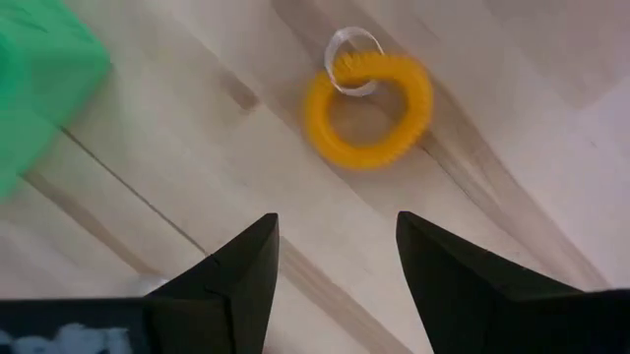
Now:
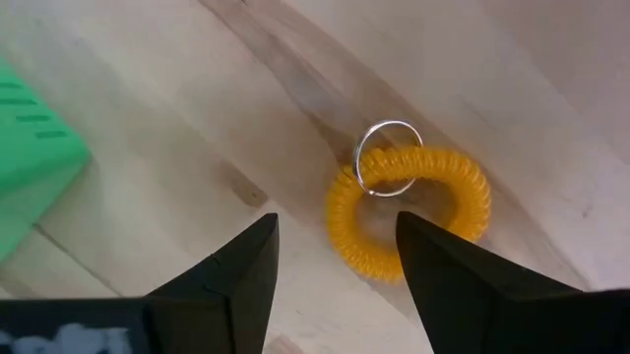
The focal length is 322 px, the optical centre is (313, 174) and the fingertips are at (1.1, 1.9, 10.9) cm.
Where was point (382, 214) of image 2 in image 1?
[350, 115]
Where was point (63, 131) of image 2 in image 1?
[87, 37]
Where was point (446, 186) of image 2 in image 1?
[399, 86]
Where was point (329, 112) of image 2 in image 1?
[307, 23]
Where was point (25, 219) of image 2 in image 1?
[50, 120]
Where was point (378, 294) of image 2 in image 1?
[349, 187]
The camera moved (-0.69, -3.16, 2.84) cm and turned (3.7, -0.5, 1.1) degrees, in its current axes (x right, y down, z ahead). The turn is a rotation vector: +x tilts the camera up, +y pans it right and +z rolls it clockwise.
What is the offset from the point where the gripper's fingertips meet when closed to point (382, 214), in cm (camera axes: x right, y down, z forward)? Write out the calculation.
Same point in image 1: (350, 115)
Lens distortion: small
With the camera's turn undone = (350, 115) rotated by (-3.7, 0.5, -1.1) degrees = (352, 136)
Disparity in y = 136 - 214 = -78 px
Pixels from centre = 136 - 174 = -38 px
Depth = (focal length × move down - pixels from centre × move ahead) / disparity = (322 × (-3.16) - (-38) × 2.84) / (-78) = (-1017.52 - (-107.92)) / (-78) = -909.6 / (-78) = 11.7 cm
Right of the camera = (x - centre x) × depth / focal length = (382 - 313) × 11.7 / 322 = 2.5 cm
Down from the camera = (y - centre y) × depth / focal length = (214 - 174) × 11.7 / 322 = 1.5 cm
From the fingertips = (right, down, depth) - fingertips = (2.5, 1.5, 11.7) - (1.1, 1.9, 10.9) = (1.4, -0.4, 0.8) cm
If I closed now, would that point be between the fingertips? maybe
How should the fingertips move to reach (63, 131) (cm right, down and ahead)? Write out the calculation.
Same point in image 1: (87, 37)
Lens distortion: small
With the camera's turn undone = (87, 37) rotated by (-3.7, 0.5, -1.1) degrees = (94, 66)
Disparity in y = 66 - 131 = -65 px
Pixels from centre = 66 - 174 = -108 px
Depth = (focal length × move down - pixels from centre × move ahead) / disparity = (322 × (-3.16) - (-108) × 2.84) / (-65) = (-1017.52 - (-306.72)) / (-65) = -710.8 / (-65) = 10.9 cm
Right of the camera ≈ -8.6 cm
Down from the camera ≈ -1.5 cm
From the fingertips = (right, down, depth) - fingertips = (-8.6, -1.5, 10.9) - (1.1, 1.9, 10.9) = (-9.7, -3.4, 0.0) cm
If I closed now, would that point be between the fingertips? no
